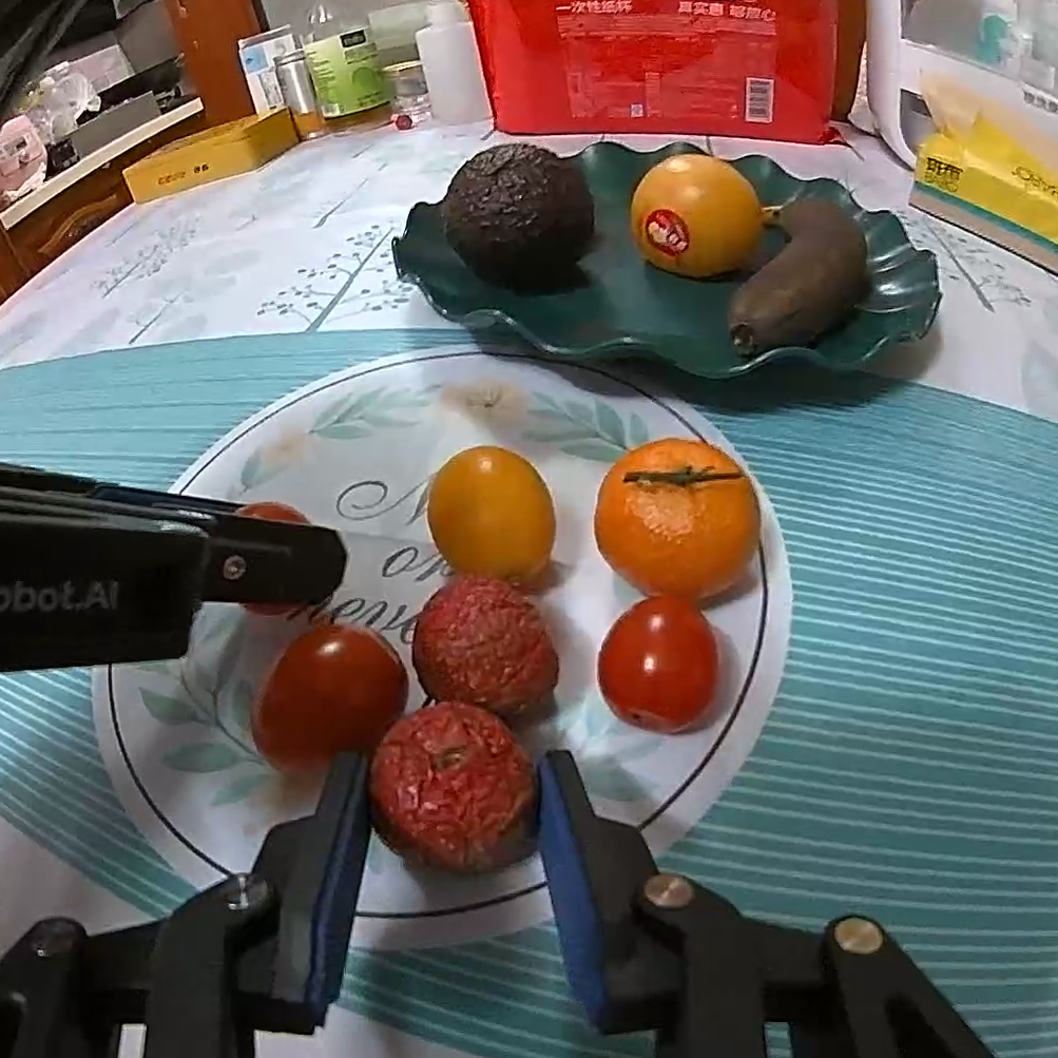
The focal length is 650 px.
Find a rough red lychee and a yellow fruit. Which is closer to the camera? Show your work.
Rough red lychee: at (450, 797), depth ≈ 10.9 cm
Yellow fruit: at (489, 513), depth ≈ 14.9 cm
Compare the depths: 10.9 < 14.9
Answer: rough red lychee
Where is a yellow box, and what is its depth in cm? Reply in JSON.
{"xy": [208, 159], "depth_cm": 52.0}
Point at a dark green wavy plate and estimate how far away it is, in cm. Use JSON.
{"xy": [851, 339], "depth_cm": 18.0}
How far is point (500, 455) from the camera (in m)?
0.156
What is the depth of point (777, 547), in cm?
15.7
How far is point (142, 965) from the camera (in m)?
0.067
